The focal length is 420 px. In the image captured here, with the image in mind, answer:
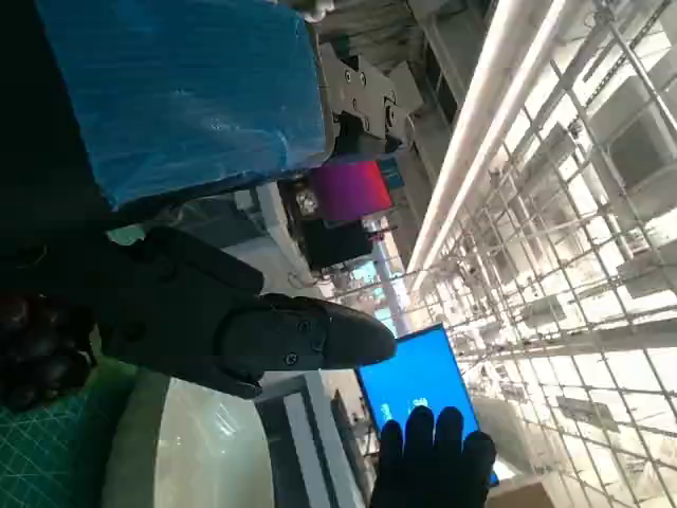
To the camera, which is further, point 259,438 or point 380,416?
point 380,416

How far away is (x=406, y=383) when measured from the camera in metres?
1.500

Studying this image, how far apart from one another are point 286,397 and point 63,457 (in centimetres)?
119.9

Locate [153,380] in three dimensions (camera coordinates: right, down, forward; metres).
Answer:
(-0.141, 0.095, 0.317)

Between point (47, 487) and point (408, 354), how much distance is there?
1371 millimetres

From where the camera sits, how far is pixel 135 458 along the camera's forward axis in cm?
26.3

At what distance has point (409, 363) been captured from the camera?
1514 millimetres

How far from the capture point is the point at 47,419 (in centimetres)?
25.6

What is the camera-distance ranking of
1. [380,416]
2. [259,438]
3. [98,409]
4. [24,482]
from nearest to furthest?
[24,482]
[98,409]
[259,438]
[380,416]

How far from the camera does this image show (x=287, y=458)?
1.380m

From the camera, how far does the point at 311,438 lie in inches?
53.73

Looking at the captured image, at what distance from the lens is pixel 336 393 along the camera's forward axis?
5.165 ft

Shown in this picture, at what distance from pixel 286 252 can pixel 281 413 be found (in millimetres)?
814

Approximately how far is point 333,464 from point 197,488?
1.025 meters

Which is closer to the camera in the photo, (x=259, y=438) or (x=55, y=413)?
(x=55, y=413)

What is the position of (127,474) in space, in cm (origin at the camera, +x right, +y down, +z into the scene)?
(-13.1, 13.6, 25.6)

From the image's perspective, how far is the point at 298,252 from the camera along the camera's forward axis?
2.107 meters

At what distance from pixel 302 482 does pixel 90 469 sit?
48.44 inches

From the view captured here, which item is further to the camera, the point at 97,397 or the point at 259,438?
the point at 259,438

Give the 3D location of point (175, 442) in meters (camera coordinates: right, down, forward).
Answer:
(-0.156, 0.180, 0.397)

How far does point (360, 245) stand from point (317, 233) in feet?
0.792

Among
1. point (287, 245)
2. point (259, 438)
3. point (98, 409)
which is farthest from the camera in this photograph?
point (287, 245)

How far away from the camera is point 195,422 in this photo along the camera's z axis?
0.442 m
